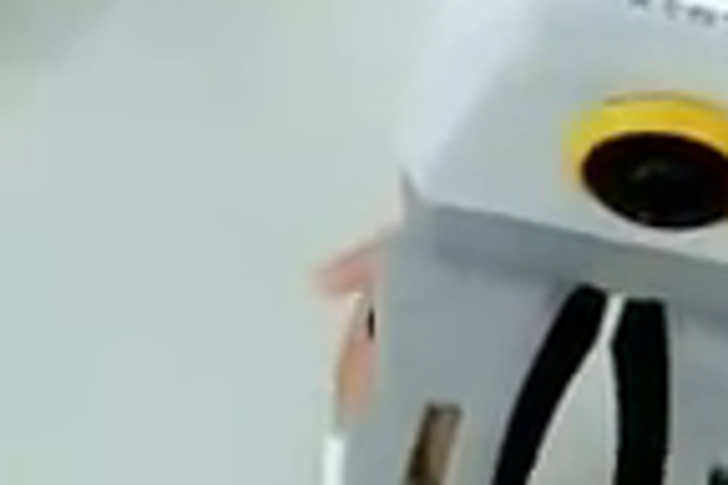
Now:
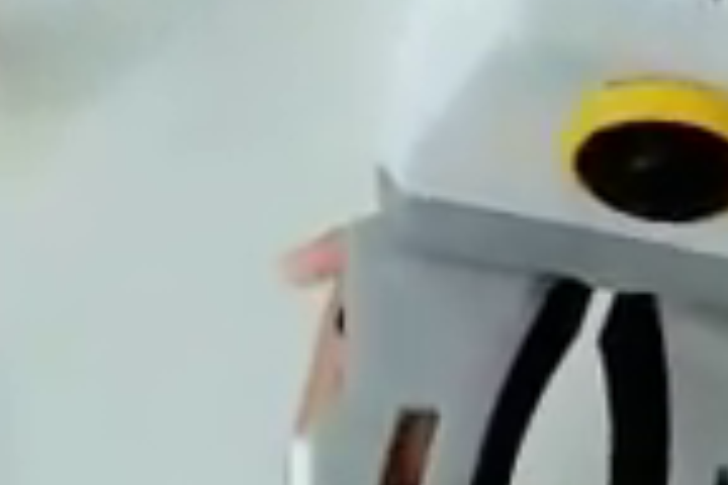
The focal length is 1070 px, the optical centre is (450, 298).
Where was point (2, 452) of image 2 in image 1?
out of view
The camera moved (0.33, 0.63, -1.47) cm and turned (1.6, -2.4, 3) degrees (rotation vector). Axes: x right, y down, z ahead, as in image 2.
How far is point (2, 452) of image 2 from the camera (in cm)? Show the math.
In image 1: out of view, so can't triangulate
Estimated depth ≈ 33.4 cm
